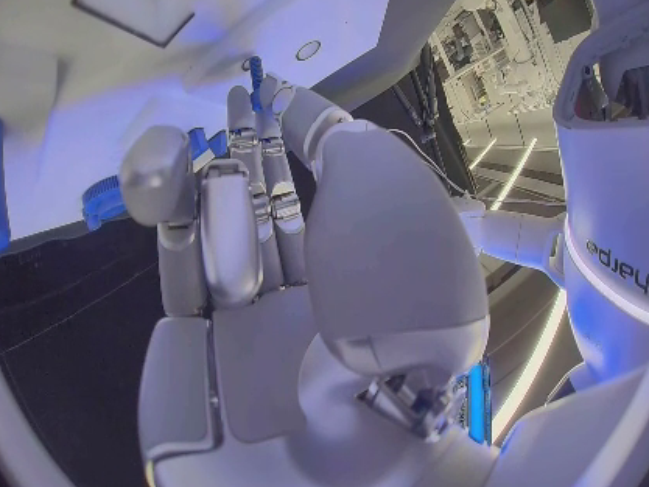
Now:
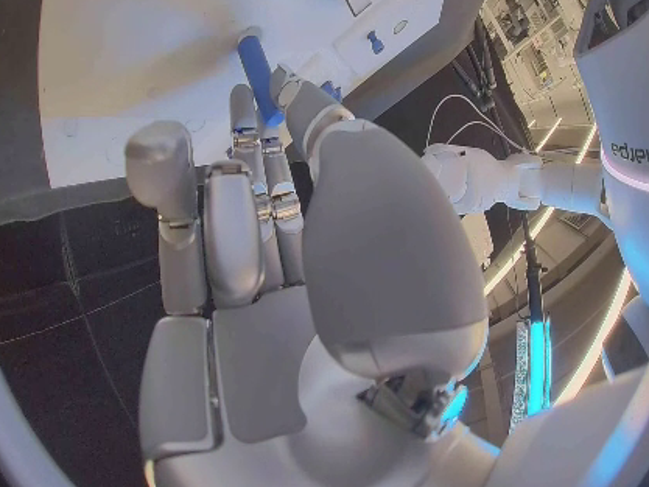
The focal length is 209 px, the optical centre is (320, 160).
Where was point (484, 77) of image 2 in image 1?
[427, 105]
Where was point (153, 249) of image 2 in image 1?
[60, 281]
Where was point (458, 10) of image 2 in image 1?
[405, 32]
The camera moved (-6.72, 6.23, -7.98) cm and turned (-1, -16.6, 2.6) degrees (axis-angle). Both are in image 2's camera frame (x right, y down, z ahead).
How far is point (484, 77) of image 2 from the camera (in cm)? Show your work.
Match in image 1: (427, 105)
Lens distortion: too large to triangulate
Estimated depth ≈ 60.5 cm
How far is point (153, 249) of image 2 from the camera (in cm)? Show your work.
Match in image 1: (60, 281)
Lens distortion: too large to triangulate
Estimated depth ≈ 54.5 cm
